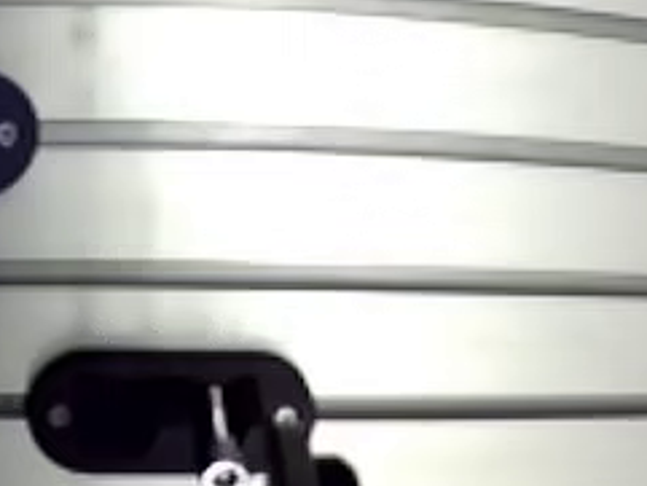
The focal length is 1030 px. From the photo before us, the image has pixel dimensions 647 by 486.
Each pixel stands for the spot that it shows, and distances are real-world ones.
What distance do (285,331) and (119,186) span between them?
0.08m

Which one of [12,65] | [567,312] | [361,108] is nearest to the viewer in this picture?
[12,65]

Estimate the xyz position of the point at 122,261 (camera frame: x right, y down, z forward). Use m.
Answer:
(-0.072, 0.007, 0.363)

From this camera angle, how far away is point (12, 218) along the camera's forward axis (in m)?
0.35

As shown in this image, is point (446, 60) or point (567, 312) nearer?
point (446, 60)

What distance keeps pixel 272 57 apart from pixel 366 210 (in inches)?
2.53

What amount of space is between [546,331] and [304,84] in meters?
0.13

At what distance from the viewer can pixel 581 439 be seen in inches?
15.93

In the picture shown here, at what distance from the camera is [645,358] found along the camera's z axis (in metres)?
0.40

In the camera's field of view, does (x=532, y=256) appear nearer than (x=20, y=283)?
No

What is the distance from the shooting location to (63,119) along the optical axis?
13.65 inches

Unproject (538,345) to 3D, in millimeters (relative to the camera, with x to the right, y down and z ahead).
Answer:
(84, 39, 394)

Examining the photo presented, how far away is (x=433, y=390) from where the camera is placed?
38.9 cm

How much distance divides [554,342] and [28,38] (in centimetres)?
22.6

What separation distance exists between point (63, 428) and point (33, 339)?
1.33 inches

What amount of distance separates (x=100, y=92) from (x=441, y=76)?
0.12 metres

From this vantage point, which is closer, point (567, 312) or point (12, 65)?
point (12, 65)

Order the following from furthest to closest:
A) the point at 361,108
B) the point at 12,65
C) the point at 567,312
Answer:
the point at 567,312, the point at 361,108, the point at 12,65

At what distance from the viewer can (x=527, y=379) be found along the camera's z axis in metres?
0.40

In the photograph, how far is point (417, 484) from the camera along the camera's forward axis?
39.4cm

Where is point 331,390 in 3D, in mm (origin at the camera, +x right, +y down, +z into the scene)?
(3, 55, 382)

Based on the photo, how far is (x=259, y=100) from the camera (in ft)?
1.17

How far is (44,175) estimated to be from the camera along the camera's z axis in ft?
1.15
